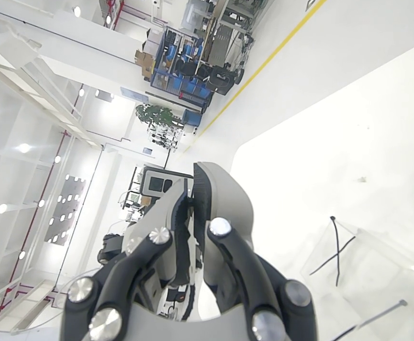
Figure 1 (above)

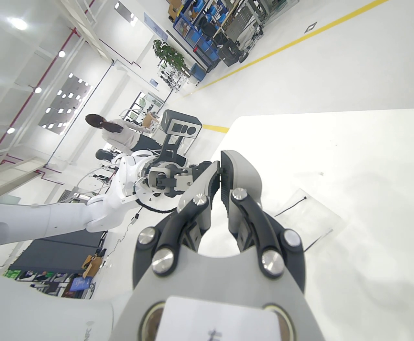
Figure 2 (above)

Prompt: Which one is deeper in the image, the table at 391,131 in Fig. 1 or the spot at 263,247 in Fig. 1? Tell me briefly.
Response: My answer is the spot at 263,247 in Fig. 1.

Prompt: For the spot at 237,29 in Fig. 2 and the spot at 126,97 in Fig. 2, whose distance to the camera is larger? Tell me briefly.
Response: The spot at 126,97 in Fig. 2 sits farther back.

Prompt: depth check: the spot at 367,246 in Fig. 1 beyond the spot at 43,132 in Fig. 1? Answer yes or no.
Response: No

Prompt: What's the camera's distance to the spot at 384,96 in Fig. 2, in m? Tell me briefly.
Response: The spot at 384,96 in Fig. 2 sits about 0.92 meters away.

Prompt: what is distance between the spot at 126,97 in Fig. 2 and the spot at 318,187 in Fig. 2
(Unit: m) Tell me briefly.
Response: About 7.17 meters, straight-line.

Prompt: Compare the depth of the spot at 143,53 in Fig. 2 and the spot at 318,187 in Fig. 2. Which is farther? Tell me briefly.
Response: The spot at 143,53 in Fig. 2 lies farther out.

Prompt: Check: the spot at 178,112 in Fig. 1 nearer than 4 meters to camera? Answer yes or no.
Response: No

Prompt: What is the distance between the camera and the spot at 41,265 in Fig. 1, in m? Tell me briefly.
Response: Close to 5.99 meters.

